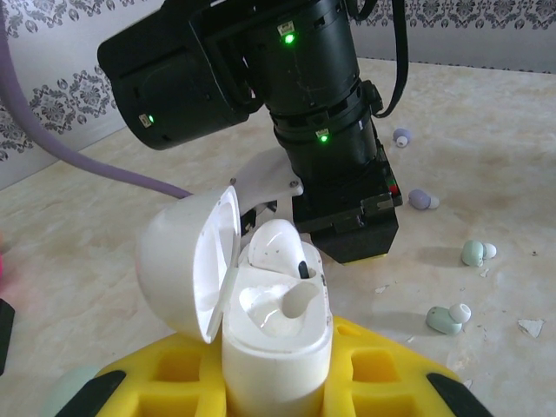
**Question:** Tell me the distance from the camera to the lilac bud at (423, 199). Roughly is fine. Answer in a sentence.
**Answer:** The camera sees the lilac bud at (423, 199) at a depth of 32 cm.

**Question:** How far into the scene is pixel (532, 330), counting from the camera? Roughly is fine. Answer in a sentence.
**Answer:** Pixel (532, 330) is at a depth of 22 cm.

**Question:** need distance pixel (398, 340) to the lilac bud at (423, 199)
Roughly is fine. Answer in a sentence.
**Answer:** As the crow flies, pixel (398, 340) to the lilac bud at (423, 199) is 14 cm.

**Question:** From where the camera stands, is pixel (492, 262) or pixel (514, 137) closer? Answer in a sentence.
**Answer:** Of pixel (492, 262) and pixel (514, 137), nearest the camera position is pixel (492, 262).

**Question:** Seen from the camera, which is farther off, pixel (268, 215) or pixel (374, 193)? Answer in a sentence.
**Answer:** Given pixel (268, 215) and pixel (374, 193), the farther one from the lens is pixel (268, 215).

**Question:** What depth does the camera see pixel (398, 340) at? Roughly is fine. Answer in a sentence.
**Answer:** In camera coordinates, pixel (398, 340) has a depth of 23 cm.

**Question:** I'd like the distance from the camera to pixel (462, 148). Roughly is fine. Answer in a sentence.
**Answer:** Judging by eye, pixel (462, 148) is 39 cm from the camera.

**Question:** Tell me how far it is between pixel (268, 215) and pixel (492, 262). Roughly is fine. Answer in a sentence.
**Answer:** The segment joining pixel (268, 215) and pixel (492, 262) has a length of 18 cm.

